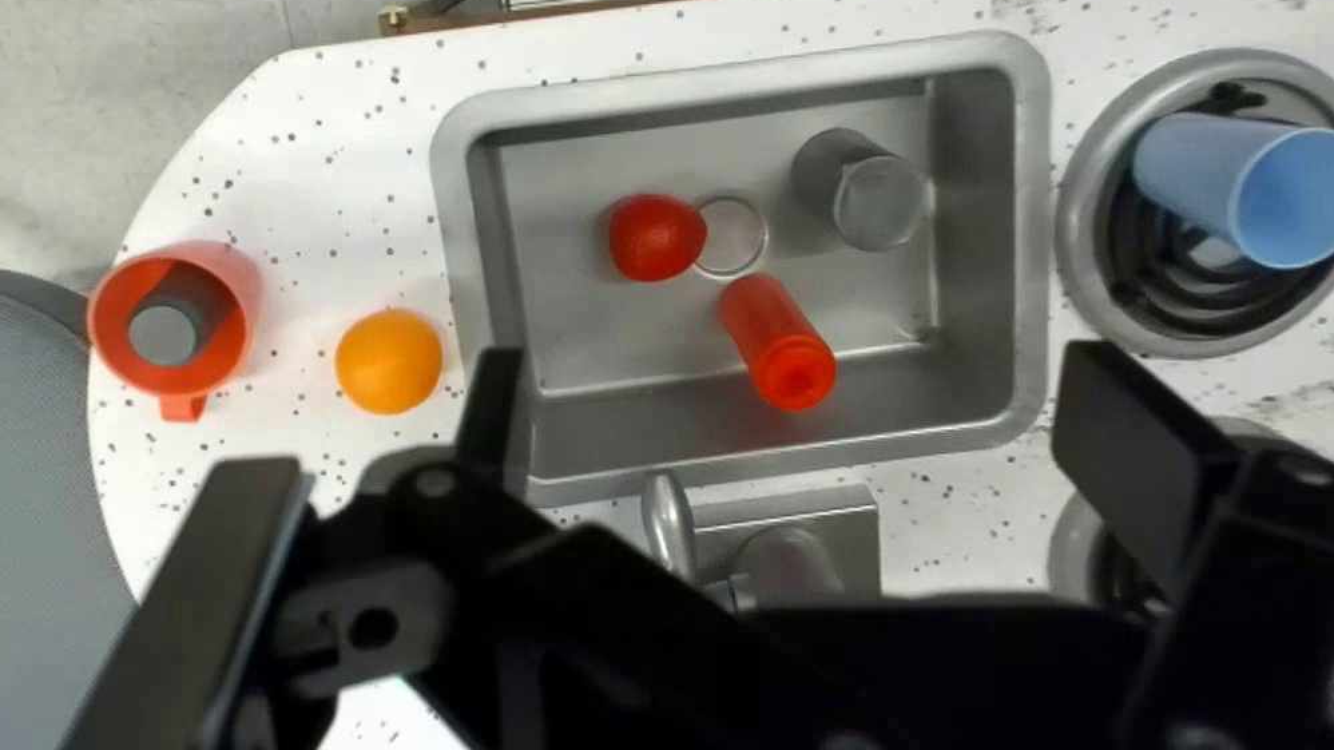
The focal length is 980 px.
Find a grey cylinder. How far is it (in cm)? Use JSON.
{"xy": [872, 197], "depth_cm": 41.1}
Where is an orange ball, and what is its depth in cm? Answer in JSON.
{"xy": [390, 362], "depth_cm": 37.8}
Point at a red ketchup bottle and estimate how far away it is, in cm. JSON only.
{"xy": [765, 324], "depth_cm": 40.7}
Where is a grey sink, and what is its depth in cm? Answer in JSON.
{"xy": [1025, 241], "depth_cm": 39.9}
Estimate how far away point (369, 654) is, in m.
0.099
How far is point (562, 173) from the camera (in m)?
0.467
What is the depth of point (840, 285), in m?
0.492
